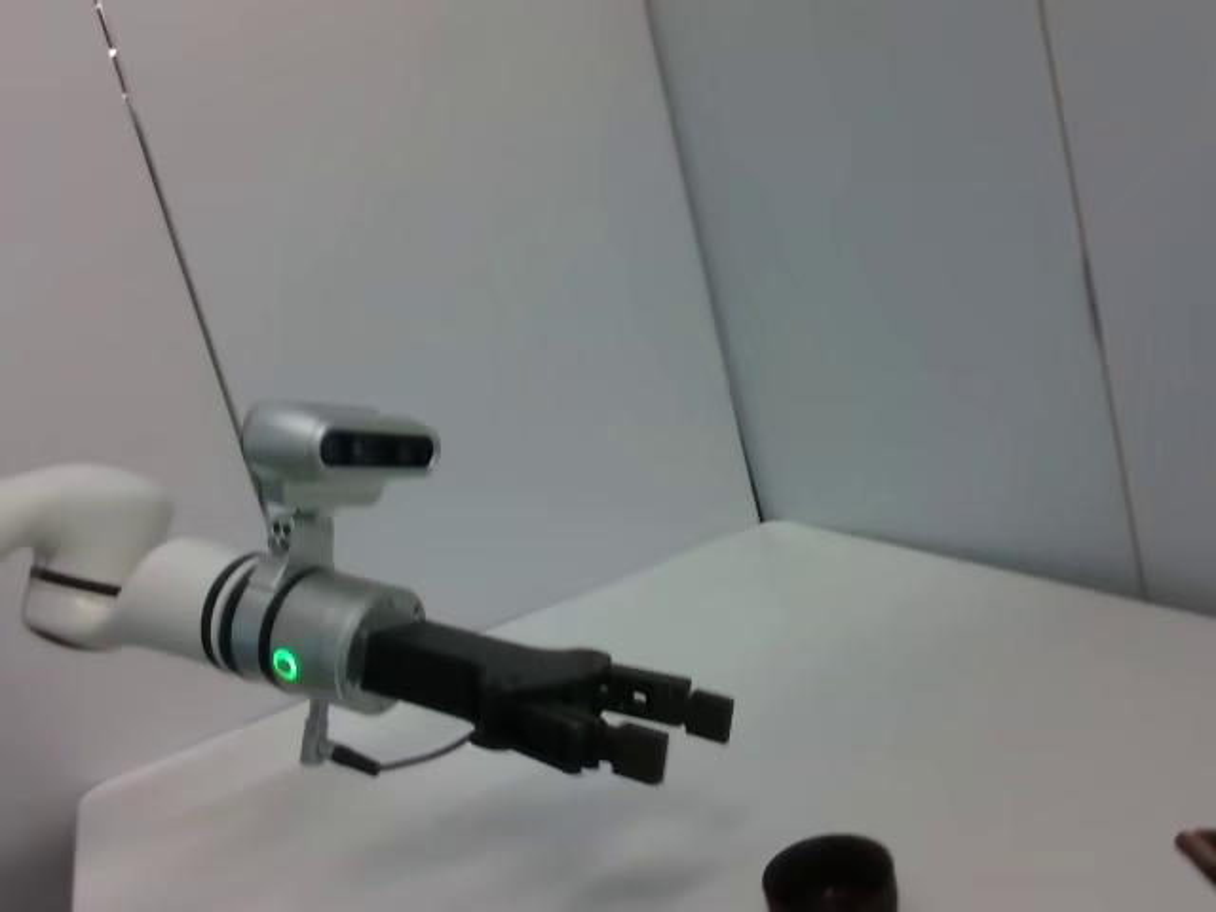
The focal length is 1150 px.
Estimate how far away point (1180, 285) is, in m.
0.593
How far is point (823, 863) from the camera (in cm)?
45.1
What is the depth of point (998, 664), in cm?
64.1
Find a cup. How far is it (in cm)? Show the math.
Position in the image: (827, 876)
Endpoints: (764, 873), (893, 873)
Apparent span = 893 - 764 = 129 px
Real span ~ 5.0 cm
Distance = focal length * real span / apparent span = 1150 * 5.0 / 129 = 44.6 cm
